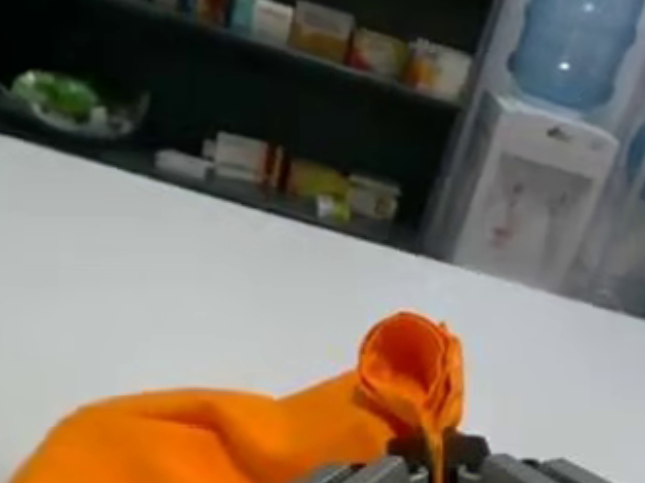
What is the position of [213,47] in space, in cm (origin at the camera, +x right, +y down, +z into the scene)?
(-28.5, -51.6, 181.4)

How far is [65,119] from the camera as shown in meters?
1.67

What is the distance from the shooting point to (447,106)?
152.2 cm

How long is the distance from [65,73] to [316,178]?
2.442ft

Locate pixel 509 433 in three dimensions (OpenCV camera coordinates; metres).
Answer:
(0.126, 0.129, 0.412)

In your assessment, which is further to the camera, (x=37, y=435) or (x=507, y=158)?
(x=507, y=158)

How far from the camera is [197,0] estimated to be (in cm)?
174.1

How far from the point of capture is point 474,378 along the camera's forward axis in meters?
0.47

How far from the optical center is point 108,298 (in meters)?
0.46

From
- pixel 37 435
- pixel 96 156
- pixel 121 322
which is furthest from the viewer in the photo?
pixel 96 156

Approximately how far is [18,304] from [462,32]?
60.95 inches

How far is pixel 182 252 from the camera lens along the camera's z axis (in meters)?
0.55

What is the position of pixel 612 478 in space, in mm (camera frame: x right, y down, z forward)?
(190, 155, 389)

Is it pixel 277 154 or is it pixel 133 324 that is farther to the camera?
pixel 277 154

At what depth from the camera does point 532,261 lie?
5.137ft

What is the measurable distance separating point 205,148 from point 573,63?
0.98 metres

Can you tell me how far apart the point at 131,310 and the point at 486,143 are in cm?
121.1

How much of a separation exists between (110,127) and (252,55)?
41.8cm

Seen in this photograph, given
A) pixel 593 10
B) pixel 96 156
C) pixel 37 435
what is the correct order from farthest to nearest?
1. pixel 96 156
2. pixel 593 10
3. pixel 37 435

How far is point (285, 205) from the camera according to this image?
1730 millimetres

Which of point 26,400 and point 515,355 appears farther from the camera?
point 515,355

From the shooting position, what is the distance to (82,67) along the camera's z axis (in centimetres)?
188.3

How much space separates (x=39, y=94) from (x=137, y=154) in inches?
10.08
